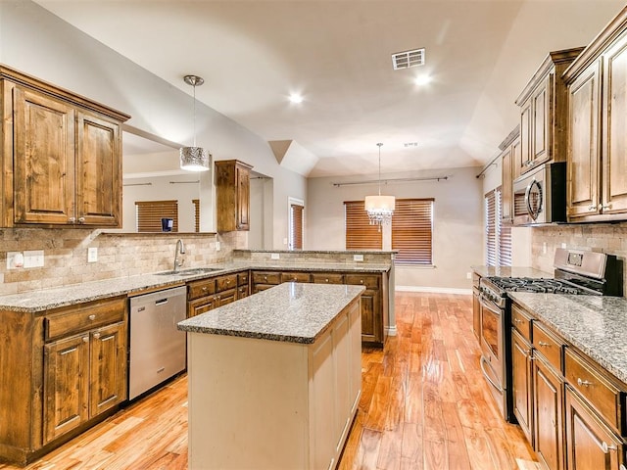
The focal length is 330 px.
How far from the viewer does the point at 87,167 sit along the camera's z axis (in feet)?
8.16

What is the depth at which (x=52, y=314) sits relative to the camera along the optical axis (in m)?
2.00

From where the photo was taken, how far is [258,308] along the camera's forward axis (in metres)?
1.91

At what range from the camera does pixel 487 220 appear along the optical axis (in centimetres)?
669

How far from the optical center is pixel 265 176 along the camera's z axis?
6.09 metres

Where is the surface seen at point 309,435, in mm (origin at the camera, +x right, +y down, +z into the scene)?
(-19, 866, 1426)

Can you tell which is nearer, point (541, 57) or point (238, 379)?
point (238, 379)

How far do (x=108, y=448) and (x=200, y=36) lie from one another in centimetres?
314

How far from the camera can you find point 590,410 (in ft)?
4.09

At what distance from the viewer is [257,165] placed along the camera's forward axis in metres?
5.67

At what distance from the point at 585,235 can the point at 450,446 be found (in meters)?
1.93

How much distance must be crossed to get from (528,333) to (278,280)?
283cm

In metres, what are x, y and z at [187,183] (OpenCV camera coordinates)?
(-1.74, -0.71, 4.57)

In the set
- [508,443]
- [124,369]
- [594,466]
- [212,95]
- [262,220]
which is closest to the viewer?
[594,466]

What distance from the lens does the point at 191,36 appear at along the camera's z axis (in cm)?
281

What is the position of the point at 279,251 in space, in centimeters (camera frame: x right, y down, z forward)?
(-49, 24, 482)

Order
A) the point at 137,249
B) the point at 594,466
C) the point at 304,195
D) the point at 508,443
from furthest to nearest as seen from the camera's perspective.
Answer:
the point at 304,195 > the point at 137,249 > the point at 508,443 > the point at 594,466

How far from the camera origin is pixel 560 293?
220 cm

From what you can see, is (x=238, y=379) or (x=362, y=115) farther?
(x=362, y=115)

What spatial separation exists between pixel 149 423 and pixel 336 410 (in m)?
1.43

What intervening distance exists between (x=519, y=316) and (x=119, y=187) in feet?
10.3

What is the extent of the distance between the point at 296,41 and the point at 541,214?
2.39 m

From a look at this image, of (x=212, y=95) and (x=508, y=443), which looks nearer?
(x=508, y=443)
